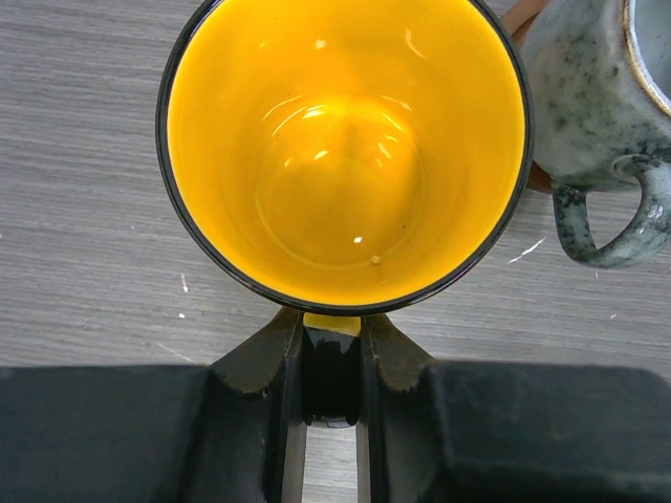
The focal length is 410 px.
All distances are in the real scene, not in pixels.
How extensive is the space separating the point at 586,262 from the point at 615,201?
3.47 inches

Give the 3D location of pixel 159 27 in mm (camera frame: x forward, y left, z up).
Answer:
(218, 94, 121)

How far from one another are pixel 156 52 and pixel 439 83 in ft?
0.558

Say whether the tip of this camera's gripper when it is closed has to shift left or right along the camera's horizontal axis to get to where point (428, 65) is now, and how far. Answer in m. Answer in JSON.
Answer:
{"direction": "right", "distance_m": 0.029}

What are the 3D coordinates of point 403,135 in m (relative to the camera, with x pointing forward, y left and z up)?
(0.143, -0.023, 0.041)

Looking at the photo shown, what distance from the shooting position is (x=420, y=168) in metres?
0.143

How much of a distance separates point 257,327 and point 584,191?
0.574 ft

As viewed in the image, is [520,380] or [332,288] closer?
[520,380]

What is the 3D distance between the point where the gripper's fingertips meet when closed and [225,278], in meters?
0.090

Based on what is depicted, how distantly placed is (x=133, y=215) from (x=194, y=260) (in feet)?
0.132

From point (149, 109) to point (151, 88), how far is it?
0.011 m

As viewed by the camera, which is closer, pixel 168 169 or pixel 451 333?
pixel 168 169

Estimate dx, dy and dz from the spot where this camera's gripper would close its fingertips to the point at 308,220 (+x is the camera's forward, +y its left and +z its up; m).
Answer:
(-0.003, 0.007, 0.029)

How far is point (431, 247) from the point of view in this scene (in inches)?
4.69

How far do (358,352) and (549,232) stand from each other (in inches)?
6.65

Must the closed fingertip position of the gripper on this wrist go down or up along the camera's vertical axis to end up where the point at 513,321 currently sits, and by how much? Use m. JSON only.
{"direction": "down", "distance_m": 0.020}

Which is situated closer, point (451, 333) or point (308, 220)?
point (308, 220)

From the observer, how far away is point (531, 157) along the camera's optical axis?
97 millimetres

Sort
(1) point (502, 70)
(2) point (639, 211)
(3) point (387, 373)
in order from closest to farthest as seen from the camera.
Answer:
(3) point (387, 373) → (1) point (502, 70) → (2) point (639, 211)

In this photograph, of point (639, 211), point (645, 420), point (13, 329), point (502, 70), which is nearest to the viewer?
point (645, 420)

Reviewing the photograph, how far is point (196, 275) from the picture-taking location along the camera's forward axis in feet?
0.719

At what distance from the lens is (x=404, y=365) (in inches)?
3.21

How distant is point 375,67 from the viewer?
12.7cm

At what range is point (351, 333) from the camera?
10.7cm

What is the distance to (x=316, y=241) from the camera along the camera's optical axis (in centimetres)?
14.6

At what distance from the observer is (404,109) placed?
137 mm

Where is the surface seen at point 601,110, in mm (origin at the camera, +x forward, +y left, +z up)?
(142, -93, 50)
